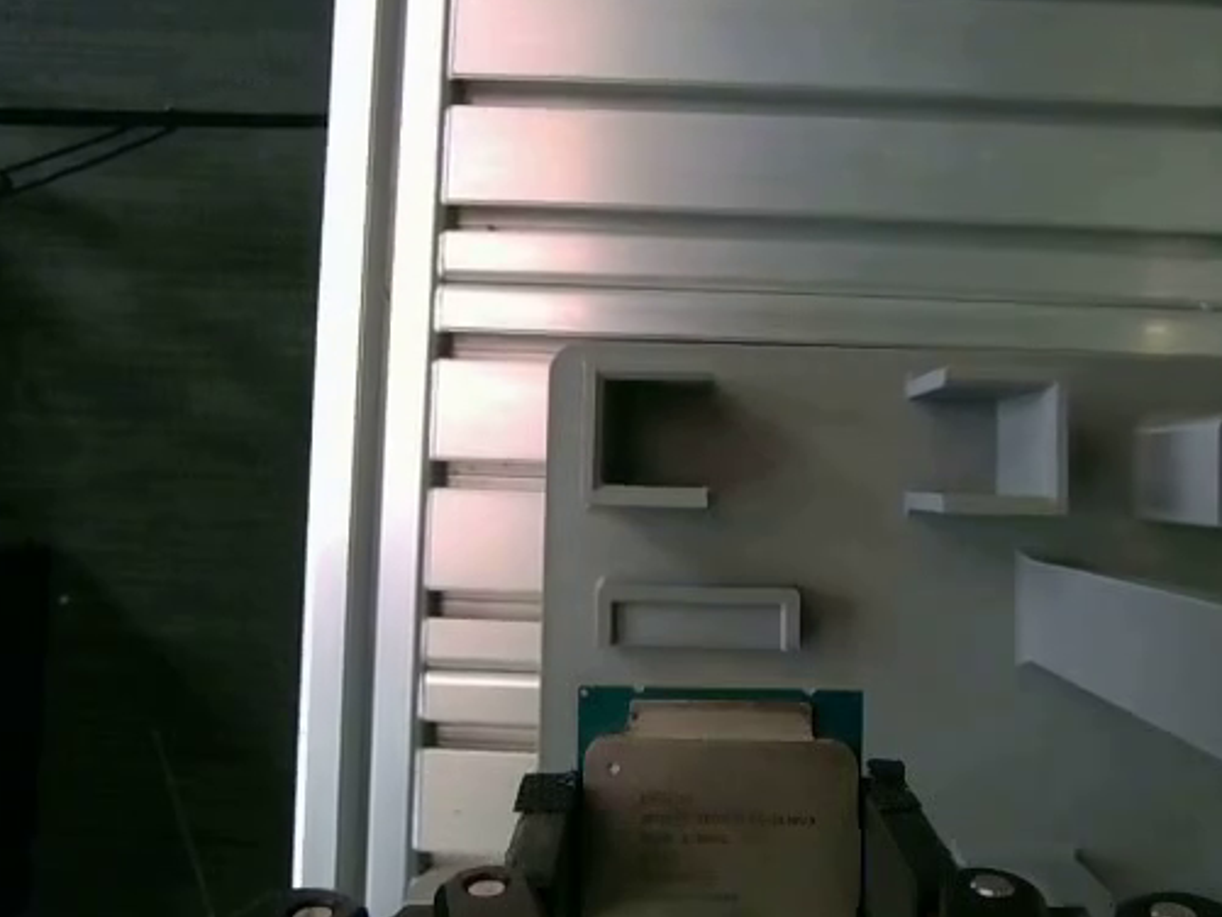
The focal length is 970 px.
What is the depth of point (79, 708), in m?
1.15
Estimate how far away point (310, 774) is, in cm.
29.6
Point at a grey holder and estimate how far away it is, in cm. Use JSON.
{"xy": [1008, 418], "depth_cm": 28.1}
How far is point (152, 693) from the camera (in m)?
1.15
